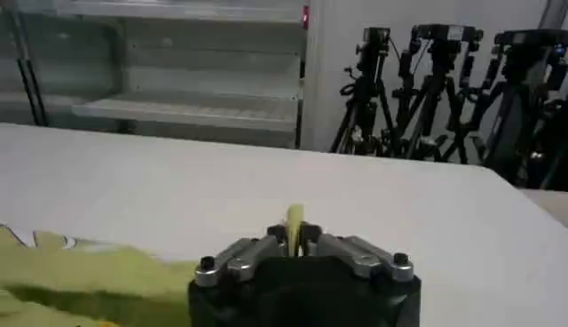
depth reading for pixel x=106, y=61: 135 centimeters
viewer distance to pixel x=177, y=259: 31 centimeters
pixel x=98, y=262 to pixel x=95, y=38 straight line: 137 centimeters
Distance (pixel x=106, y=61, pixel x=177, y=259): 140 centimeters
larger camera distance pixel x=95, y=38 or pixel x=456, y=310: pixel x=95, y=38
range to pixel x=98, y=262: 28 centimeters
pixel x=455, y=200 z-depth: 46 centimeters
